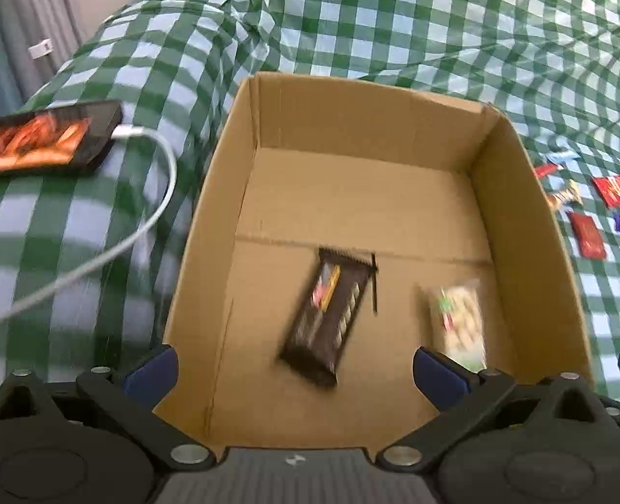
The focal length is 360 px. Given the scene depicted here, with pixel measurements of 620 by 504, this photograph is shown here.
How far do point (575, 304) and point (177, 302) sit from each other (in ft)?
0.91

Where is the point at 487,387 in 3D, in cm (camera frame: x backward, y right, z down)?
(-8.4, 4.8, 3.6)

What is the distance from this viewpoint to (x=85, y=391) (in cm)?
7.4

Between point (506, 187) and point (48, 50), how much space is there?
780 millimetres

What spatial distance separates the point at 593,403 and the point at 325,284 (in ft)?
0.82

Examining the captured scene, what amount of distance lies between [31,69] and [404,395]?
0.83 metres

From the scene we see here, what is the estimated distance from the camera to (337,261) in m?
0.33

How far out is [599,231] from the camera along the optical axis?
424 mm

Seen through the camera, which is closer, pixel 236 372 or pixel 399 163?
pixel 236 372

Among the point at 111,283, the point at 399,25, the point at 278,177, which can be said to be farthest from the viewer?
the point at 399,25

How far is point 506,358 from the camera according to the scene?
29.2 cm

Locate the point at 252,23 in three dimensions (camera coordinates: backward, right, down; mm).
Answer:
(-476, -87, -355)

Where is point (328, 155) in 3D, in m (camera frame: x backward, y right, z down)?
(-0.415, 0.022, -0.113)

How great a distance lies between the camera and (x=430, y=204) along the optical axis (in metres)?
0.39

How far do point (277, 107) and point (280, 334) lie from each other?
9.22 inches

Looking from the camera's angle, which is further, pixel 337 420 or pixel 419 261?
pixel 419 261

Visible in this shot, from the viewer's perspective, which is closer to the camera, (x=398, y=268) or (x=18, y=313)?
(x=18, y=313)

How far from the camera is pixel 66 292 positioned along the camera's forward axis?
188mm

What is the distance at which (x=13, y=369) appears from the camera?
0.15 meters

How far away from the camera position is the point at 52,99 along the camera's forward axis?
255 millimetres

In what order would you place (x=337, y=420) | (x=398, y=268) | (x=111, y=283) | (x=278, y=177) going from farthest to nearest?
(x=278, y=177), (x=398, y=268), (x=337, y=420), (x=111, y=283)

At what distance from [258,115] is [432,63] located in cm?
31.3

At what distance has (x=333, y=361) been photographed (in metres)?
0.27
